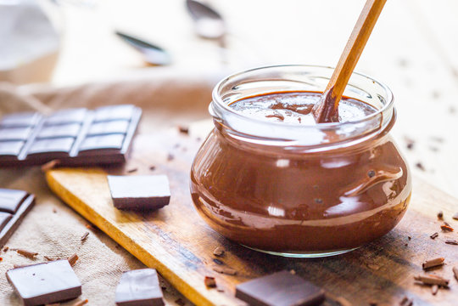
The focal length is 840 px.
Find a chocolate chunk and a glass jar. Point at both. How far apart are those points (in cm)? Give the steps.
Chocolate chunk: at (139, 191), depth ~ 38.5 cm
Glass jar: at (299, 169), depth ~ 32.5 cm
Offset in the image plane ~ 6.9 cm
Depth offset = 38.5 - 32.5 = 6.0 cm
Total distance = sqrt(offset in the image plane**2 + depth offset**2) = sqrt(6.9**2 + 6.0**2) = 9.1 cm
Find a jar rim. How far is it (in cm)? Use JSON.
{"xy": [298, 129], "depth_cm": 32.3}
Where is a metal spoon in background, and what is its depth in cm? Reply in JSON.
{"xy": [147, 49], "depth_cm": 65.3}
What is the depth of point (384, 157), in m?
0.340
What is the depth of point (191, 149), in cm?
45.6
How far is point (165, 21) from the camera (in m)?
0.778
